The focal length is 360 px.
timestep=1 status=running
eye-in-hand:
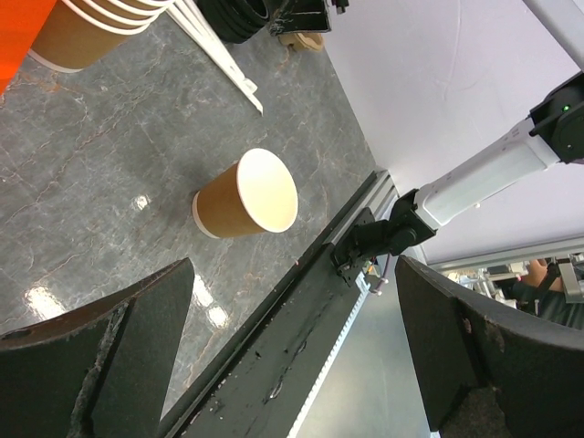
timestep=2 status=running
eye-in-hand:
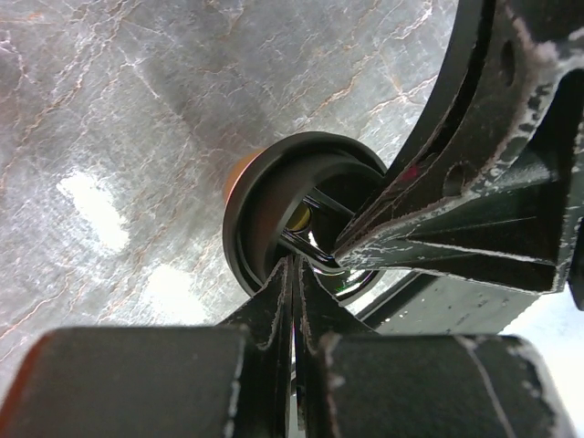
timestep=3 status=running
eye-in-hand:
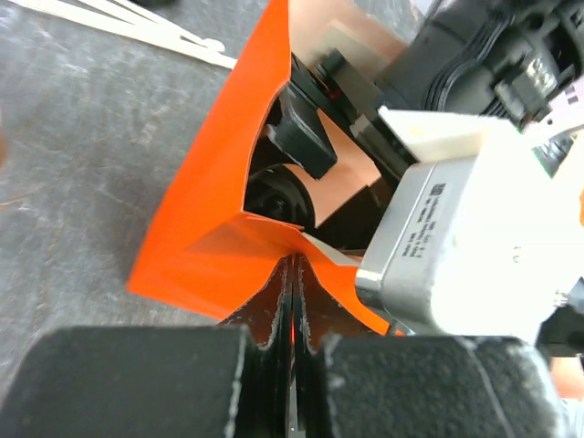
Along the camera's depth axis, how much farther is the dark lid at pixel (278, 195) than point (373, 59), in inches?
Approx. 1.6 in.
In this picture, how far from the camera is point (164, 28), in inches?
Approx. 15.4 in.
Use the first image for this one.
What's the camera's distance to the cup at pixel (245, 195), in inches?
Approx. 13.2 in.
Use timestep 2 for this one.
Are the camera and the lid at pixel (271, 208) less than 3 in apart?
No.
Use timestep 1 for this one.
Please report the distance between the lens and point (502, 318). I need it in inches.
Approx. 3.3 in.
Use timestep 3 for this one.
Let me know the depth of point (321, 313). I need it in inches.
Approx. 3.5 in.
